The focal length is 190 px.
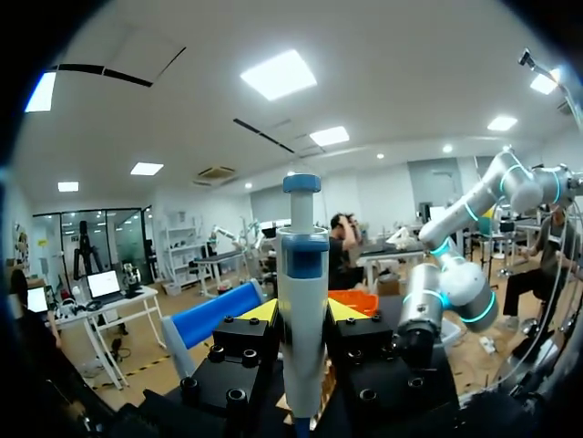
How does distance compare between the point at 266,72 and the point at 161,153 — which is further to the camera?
the point at 161,153

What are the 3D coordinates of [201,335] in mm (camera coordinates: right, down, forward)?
(-196, 211, 304)

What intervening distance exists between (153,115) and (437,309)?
8.977ft

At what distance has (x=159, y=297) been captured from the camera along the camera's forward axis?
3.119 metres

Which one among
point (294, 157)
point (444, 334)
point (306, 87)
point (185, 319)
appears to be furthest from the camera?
point (294, 157)

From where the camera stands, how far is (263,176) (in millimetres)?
4855

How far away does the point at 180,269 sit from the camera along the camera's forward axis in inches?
156.16

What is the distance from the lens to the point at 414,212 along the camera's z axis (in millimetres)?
4806

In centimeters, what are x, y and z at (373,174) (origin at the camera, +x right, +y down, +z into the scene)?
(208.1, -153.1, 511.0)

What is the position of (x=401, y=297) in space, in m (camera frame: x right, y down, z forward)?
(0.479, 0.327, 0.796)

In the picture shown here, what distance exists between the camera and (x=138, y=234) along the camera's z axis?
4.230m

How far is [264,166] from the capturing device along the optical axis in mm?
4367

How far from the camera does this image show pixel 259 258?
3.130 m

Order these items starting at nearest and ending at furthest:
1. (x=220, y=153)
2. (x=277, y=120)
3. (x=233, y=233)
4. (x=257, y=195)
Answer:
(x=277, y=120) → (x=220, y=153) → (x=233, y=233) → (x=257, y=195)

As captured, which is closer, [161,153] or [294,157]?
[161,153]

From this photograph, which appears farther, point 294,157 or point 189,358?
point 294,157

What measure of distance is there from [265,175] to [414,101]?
12.557 feet

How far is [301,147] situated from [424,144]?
2739mm

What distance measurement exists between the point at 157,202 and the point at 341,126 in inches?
174.76

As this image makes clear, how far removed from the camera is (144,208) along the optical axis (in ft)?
13.847

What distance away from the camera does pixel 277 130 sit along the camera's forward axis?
8.840ft

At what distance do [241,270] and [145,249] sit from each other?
3128mm

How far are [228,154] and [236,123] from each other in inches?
42.63
